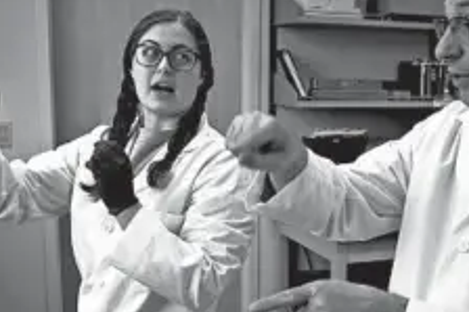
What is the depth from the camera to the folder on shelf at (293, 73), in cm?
287.9
